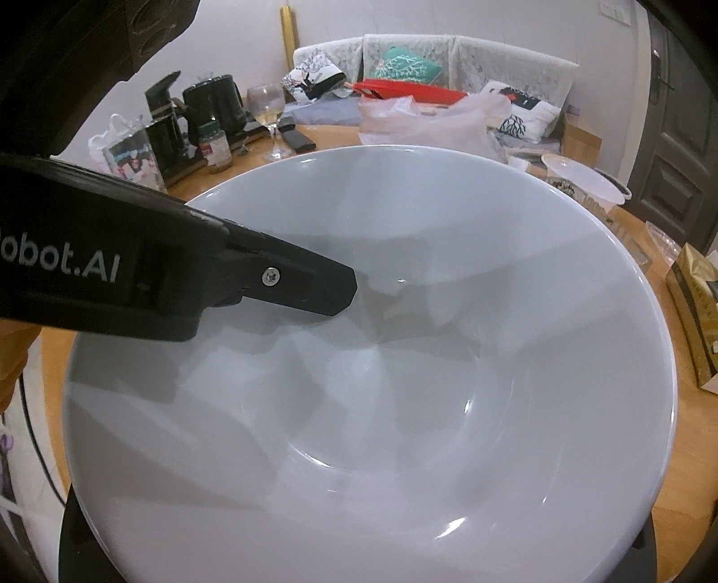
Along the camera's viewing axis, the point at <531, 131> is 80.8 centimetres out.
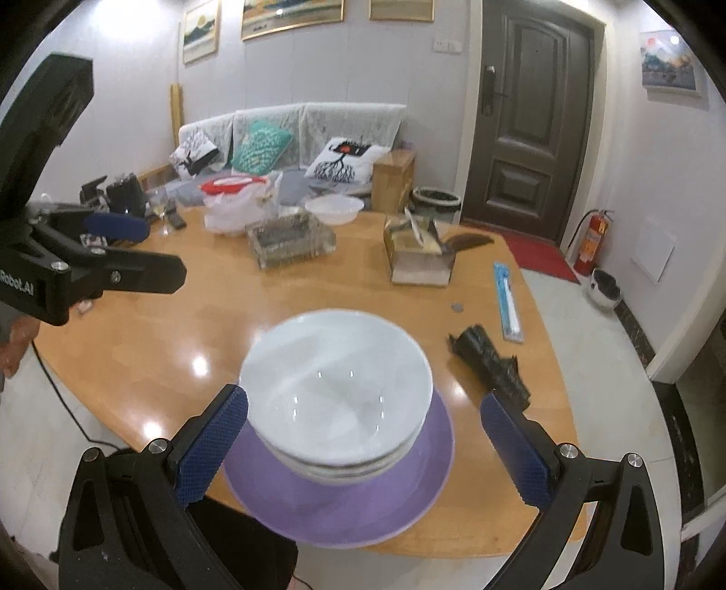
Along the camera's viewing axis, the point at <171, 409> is 24.9 centimetres out.
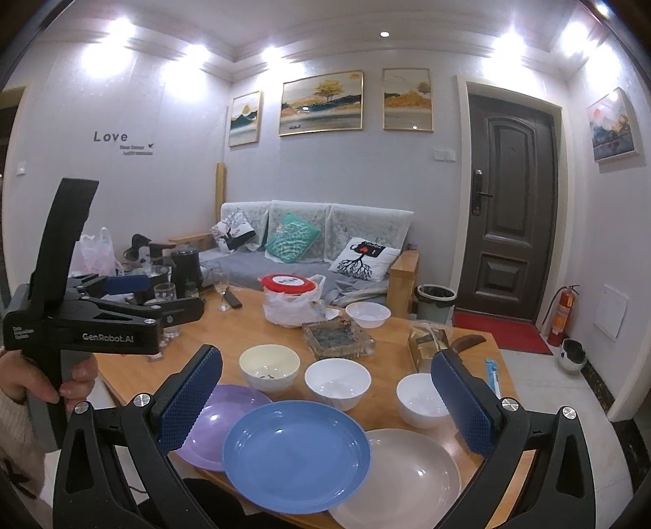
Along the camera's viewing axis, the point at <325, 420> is 34.1 centimetres out.
